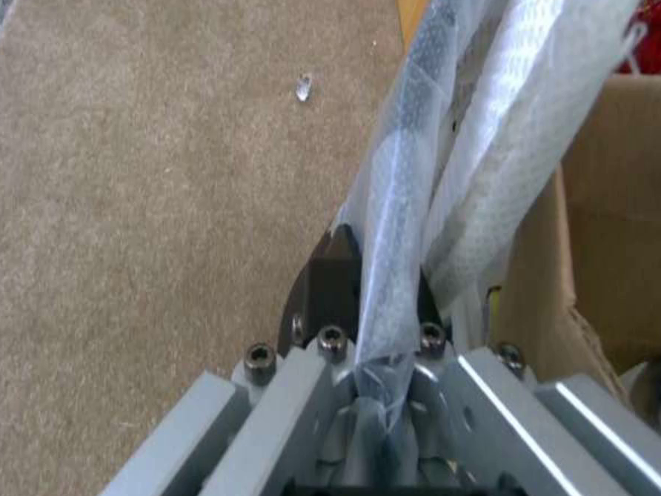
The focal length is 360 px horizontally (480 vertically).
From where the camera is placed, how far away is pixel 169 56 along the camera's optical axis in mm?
482

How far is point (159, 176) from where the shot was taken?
0.411 metres

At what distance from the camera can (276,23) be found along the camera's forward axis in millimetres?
549

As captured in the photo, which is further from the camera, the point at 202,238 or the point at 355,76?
the point at 355,76

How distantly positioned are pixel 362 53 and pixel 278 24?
13.3cm

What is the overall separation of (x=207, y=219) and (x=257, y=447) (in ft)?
1.197

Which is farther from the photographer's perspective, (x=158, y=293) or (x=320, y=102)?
(x=320, y=102)

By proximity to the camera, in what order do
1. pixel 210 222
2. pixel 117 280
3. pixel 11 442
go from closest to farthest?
1. pixel 11 442
2. pixel 117 280
3. pixel 210 222

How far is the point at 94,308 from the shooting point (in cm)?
34.3

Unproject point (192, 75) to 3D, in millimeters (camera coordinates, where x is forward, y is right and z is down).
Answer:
(478, -185, -172)

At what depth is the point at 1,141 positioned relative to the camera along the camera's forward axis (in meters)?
0.386

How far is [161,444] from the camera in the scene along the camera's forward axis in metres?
0.067

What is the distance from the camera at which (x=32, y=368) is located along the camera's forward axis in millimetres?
312

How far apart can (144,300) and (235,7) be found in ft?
1.219

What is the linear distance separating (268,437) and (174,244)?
35.6cm

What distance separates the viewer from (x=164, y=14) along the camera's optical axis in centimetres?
51.2

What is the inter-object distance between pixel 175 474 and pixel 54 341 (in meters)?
0.349

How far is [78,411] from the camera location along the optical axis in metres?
0.307

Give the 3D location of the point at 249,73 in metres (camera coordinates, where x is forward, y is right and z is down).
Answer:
(0.500, -0.113, -0.181)

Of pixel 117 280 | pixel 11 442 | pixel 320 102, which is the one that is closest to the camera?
pixel 11 442

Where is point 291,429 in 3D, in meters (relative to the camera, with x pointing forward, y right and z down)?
(0.069, -0.008, 0.026)

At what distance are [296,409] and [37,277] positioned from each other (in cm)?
38.7

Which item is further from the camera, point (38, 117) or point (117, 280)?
point (38, 117)
